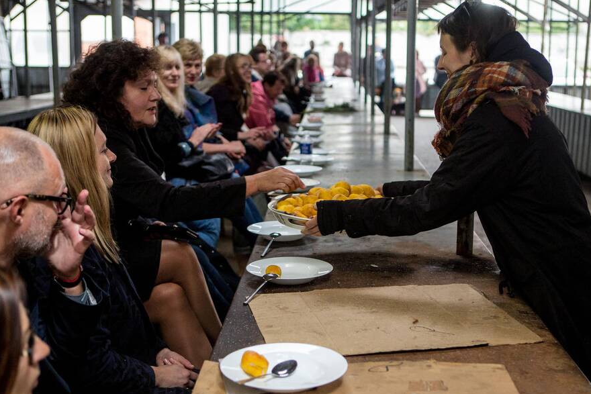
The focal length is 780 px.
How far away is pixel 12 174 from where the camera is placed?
1.72 m

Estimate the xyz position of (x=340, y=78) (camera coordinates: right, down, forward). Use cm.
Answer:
(139, -363, 2393)

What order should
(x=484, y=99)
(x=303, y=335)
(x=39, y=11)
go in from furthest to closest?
(x=39, y=11)
(x=484, y=99)
(x=303, y=335)

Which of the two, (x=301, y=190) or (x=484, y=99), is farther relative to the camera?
(x=301, y=190)

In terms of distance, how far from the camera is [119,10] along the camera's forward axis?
12.8 feet

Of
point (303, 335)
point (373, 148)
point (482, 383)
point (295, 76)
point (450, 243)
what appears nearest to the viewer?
point (482, 383)

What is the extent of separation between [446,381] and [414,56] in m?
3.37

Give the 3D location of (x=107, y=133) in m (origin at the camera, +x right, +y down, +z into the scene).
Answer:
(-0.74, -0.25, 3.06)

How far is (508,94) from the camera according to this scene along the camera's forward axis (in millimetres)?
2233

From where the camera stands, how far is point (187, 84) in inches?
230

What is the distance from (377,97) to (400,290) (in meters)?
19.6

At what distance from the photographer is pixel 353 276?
2.39m

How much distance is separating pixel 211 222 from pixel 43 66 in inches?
779

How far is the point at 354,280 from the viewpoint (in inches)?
92.4

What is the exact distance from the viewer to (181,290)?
9.96 ft

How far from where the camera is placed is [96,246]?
8.00 feet

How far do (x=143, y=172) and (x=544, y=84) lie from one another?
153cm

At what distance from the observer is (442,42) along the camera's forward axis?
247 cm

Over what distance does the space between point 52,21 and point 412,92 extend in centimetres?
587

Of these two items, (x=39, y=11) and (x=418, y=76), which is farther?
(x=39, y=11)

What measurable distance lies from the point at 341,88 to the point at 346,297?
15133 millimetres

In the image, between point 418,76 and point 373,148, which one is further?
point 418,76

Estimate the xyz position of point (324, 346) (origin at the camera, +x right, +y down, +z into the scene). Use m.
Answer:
(0.07, 0.34, 1.76)
